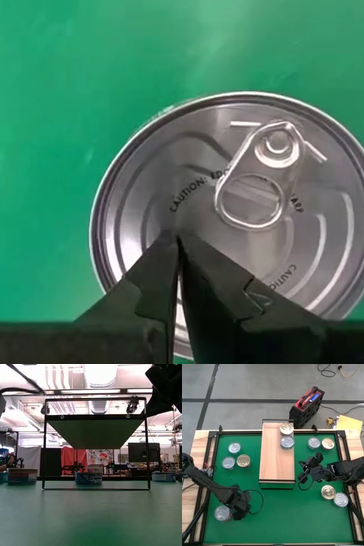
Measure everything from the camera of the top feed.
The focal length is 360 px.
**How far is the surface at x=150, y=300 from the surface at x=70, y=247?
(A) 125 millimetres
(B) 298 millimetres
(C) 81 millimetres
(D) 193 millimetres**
C

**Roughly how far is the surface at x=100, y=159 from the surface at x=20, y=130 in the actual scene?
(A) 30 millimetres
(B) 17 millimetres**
A

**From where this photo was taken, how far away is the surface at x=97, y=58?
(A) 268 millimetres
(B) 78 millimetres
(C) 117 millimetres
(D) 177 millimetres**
C

